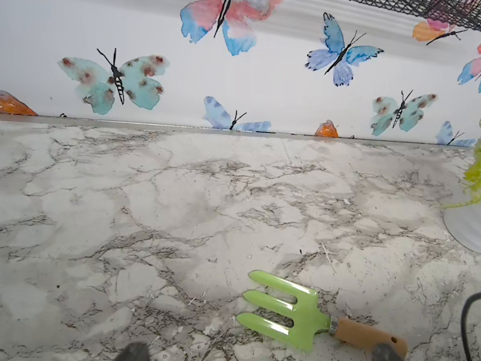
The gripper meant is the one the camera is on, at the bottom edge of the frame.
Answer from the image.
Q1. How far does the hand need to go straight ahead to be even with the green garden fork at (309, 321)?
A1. 19.7cm

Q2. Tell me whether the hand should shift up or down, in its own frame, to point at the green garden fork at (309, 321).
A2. down

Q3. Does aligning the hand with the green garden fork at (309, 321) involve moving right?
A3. yes

